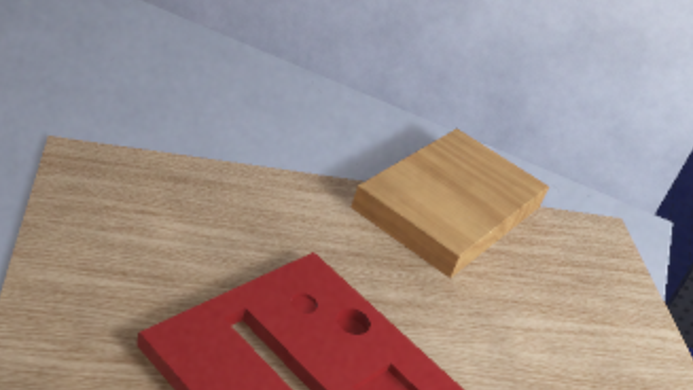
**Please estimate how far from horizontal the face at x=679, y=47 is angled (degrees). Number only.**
90

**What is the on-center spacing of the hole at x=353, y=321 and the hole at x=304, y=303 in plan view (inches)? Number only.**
1.4

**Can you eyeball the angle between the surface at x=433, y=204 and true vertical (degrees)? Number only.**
90

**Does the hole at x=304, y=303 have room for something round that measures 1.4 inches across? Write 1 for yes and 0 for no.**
0

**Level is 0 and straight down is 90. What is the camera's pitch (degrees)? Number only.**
37

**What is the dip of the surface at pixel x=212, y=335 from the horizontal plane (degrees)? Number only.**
0

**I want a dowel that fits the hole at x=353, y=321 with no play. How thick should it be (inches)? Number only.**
0.9

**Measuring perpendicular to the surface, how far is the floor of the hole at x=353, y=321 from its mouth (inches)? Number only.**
0.4

